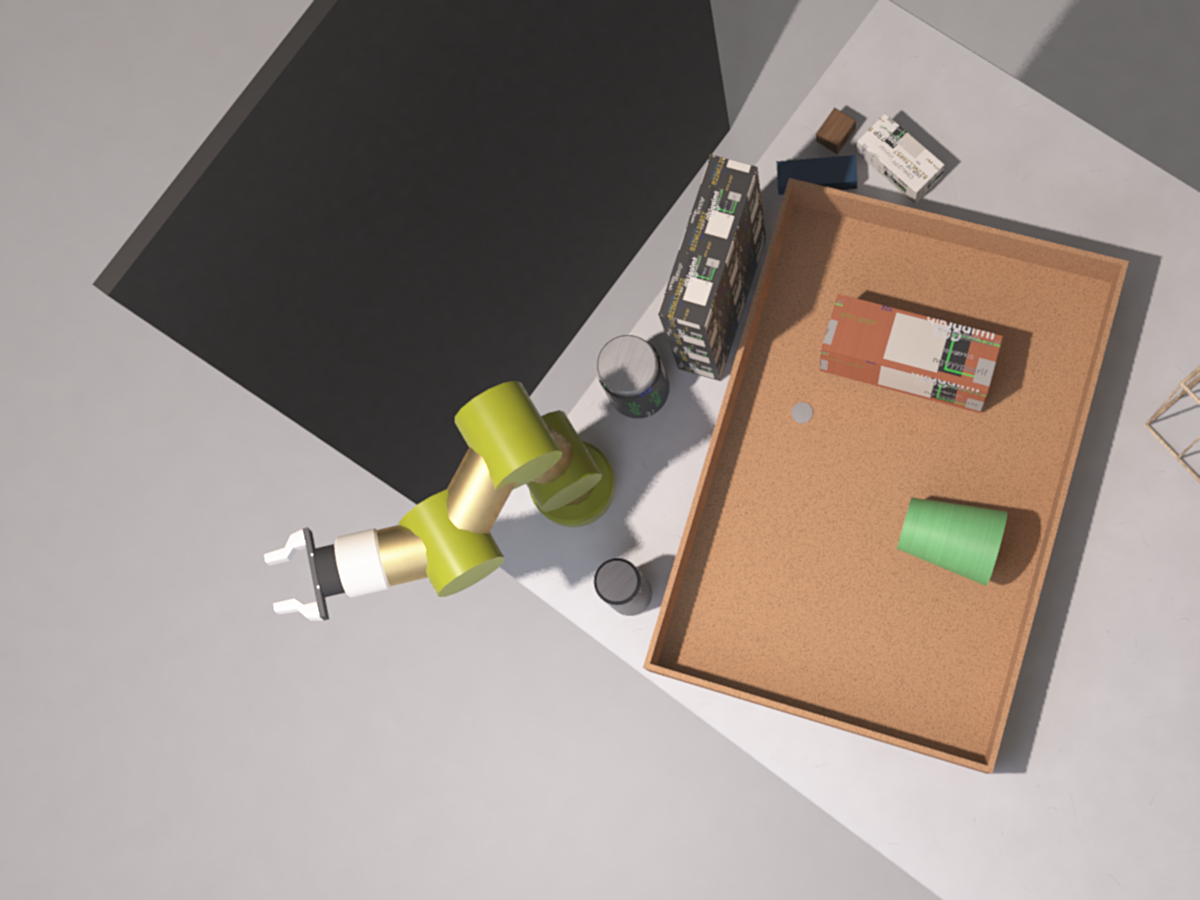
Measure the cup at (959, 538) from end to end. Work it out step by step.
Real size ≈ 10.7 cm
Endpoints: (904, 522), (998, 549)
Apparent size = √((998 − 904)² + (549 − 522)²) = 98 px
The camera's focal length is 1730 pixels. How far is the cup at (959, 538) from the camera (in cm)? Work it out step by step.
Distance = focal length × real size ÷ apparent size = 1730 × 10.7 ÷ 98 = 188.9 cm
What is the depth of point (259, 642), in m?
3.04
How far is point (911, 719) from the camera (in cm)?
197.2
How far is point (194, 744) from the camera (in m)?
3.02
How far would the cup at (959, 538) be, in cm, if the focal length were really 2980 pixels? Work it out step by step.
Distance = focal length × real size ÷ apparent size = 2980 × 10.7 ÷ 98 = 325.4 cm
